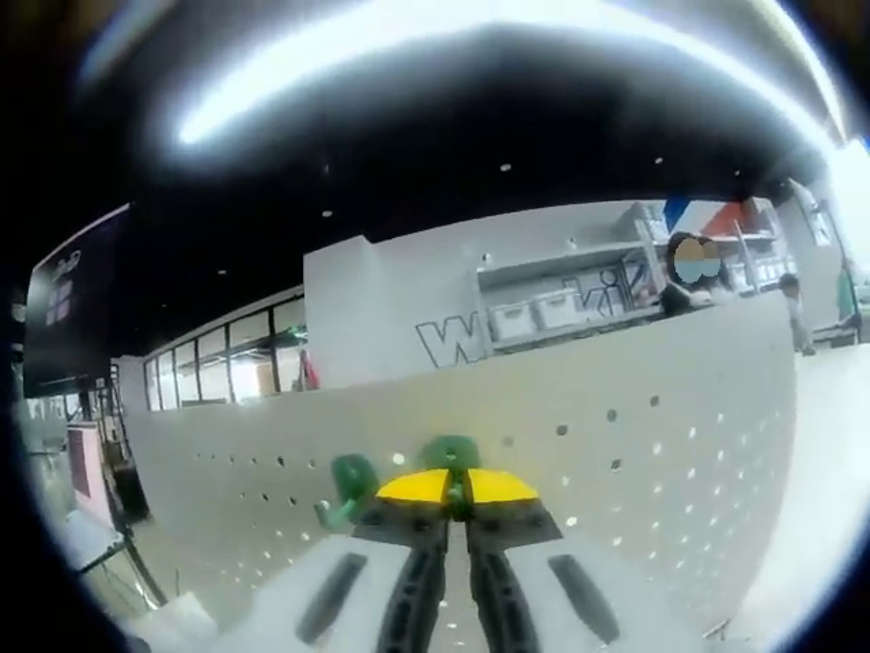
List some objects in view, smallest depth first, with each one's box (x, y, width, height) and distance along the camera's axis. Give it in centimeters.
1. white storage bin: [534, 290, 48, 39], 195.8 cm
2. white shelf: [493, 306, 169, 45], 198.3 cm
3. white storage bin: [489, 302, 48, 38], 201.7 cm
4. white shelf: [477, 241, 166, 49], 209.2 cm

